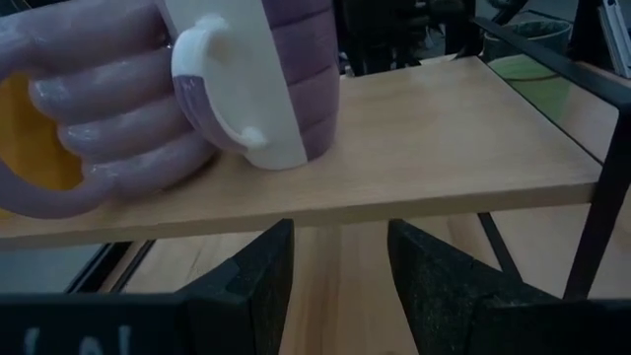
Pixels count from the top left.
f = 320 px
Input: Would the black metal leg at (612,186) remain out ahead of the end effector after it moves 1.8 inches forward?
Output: No.
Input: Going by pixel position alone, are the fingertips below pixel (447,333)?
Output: No.
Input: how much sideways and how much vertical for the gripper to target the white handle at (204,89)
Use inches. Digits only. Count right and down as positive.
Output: [-2.1, -1.8]
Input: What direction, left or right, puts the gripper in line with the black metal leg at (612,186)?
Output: right
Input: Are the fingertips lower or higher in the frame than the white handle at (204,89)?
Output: Lower.
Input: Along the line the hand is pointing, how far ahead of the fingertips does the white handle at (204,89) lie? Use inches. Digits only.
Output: 1.1
